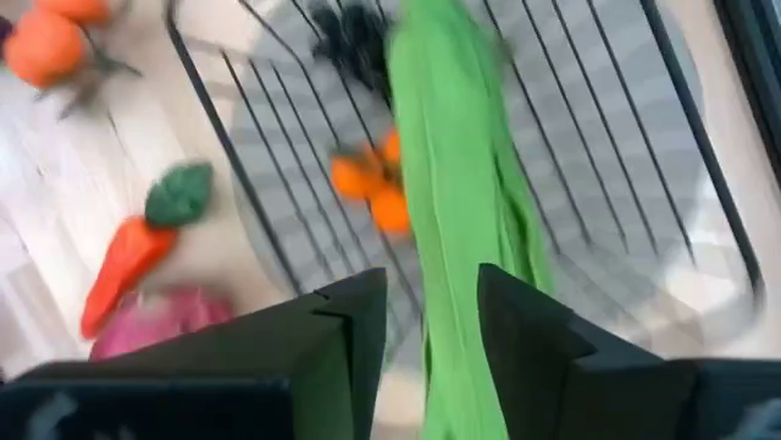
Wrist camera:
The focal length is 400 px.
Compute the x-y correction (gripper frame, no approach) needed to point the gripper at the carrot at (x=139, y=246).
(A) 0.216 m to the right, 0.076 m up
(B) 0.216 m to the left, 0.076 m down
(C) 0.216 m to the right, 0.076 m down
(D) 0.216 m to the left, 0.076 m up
B

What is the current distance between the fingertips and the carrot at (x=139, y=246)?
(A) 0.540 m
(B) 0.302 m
B

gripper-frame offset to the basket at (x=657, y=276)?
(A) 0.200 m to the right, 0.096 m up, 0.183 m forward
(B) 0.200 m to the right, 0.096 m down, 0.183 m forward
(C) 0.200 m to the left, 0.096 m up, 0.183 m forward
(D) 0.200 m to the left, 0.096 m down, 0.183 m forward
B

